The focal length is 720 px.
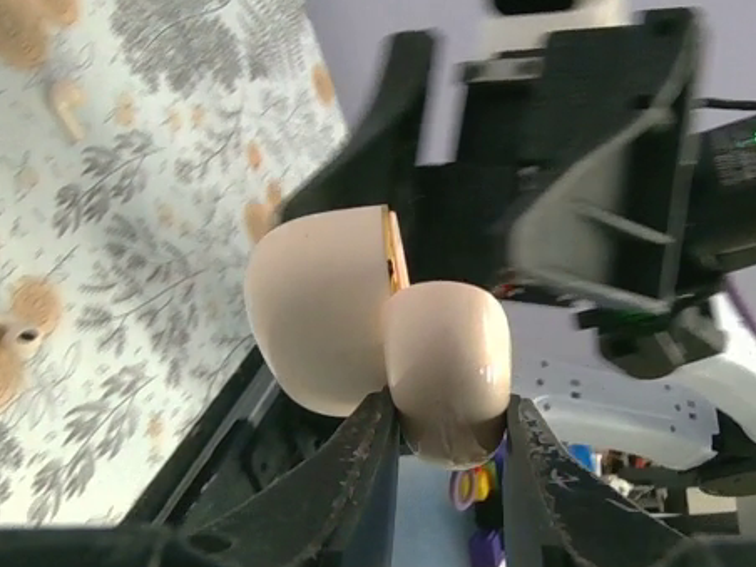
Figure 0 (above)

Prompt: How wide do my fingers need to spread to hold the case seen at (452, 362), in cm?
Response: 2.2

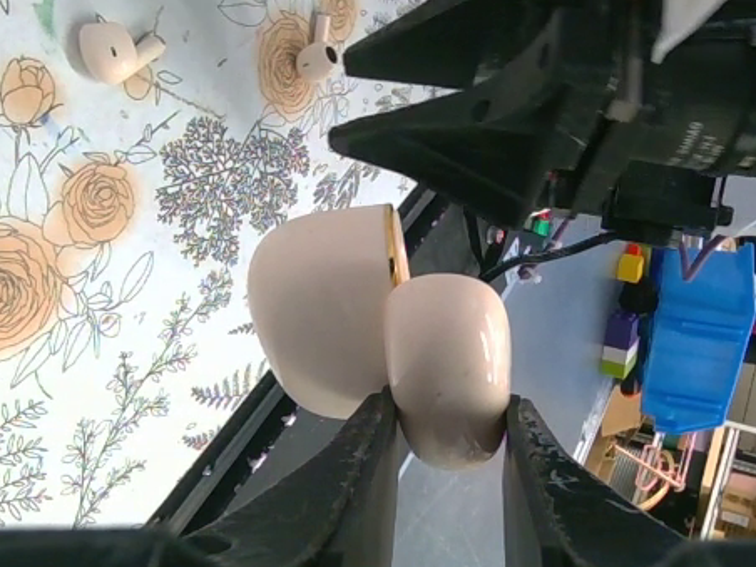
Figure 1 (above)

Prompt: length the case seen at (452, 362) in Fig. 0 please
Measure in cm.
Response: 3.5

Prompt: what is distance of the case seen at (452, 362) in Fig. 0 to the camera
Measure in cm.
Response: 12.4

